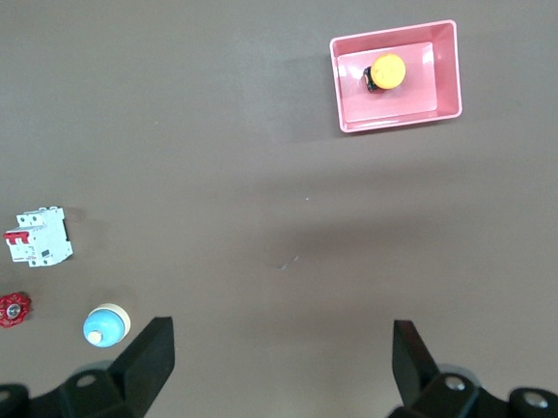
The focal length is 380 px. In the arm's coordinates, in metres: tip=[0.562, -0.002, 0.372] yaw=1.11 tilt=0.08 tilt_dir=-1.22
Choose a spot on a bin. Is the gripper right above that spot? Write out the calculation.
Bin: at (445, 76)
Going straight down, the gripper lands at: (315, 190)
Gap right in the picture ≈ 0.166 m
Gap up in the picture ≈ 0.149 m
Picture right, in the arm's axes = (cos(yaw), sin(yaw)) = (cos(1.11), sin(1.11)) = (0.445, 0.896)
Picture up, in the arm's axes = (-sin(yaw), cos(yaw)) = (-0.896, 0.445)
Move = gap right * picture right + gap up * picture up = 0.166 * (0.445, 0.896) + 0.149 * (-0.896, 0.445) = (-0.060, 0.215) m
Target = tip + move = (0.562, -0.002) + (-0.060, 0.215) = (0.502, 0.213) m
Distance to move = sqrt((-0.060)^2 + 0.215^2) = 0.223 m
Lined up (within 0.02 m)? 0.223 >= 0.02, so no
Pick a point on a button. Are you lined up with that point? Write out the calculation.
Button: at (390, 70)
Going straight down, the gripper lands at: (315, 190)
Gap right in the picture ≈ 0.089 m
Gap up in the picture ≈ 0.150 m
Picture right, in the arm's axes = (cos(yaw), sin(yaw)) = (cos(1.11), sin(1.11)) = (0.445, 0.896)
Picture up, in the arm's axes = (-sin(yaw), cos(yaw)) = (-0.896, 0.445)
Move = gap right * picture right + gap up * picture up = 0.089 * (0.445, 0.896) + 0.150 * (-0.896, 0.445) = (-0.095, 0.146) m
Target = tip + move = (0.562, -0.002) + (-0.095, 0.146) = (0.467, 0.144) m
Distance to move = sqrt((-0.095)^2 + 0.146^2) = 0.174 m
Lined up (within 0.02 m)? 0.174 >= 0.02, so no
